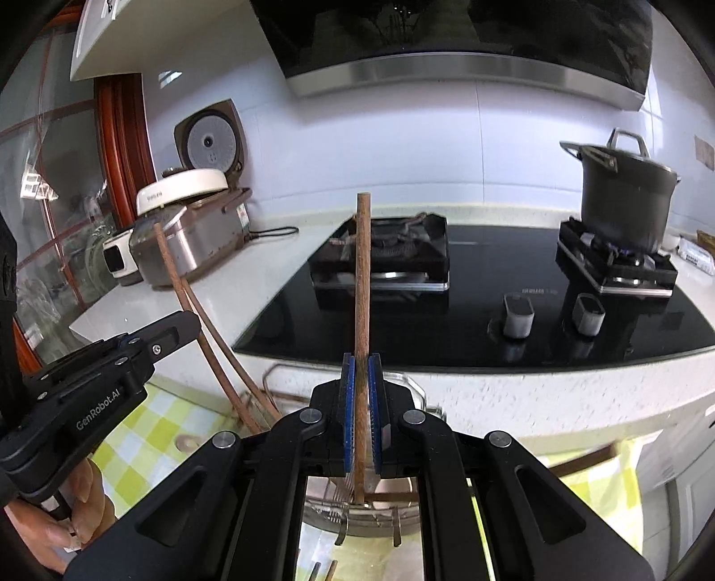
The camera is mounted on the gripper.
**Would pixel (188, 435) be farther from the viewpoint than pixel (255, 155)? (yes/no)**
no

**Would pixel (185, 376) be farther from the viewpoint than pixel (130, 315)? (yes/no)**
no

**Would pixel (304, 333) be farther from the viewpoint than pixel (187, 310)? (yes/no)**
yes

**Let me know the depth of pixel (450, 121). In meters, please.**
0.550

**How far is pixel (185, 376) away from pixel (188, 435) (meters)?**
0.113

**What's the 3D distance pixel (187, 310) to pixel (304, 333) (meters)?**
0.200

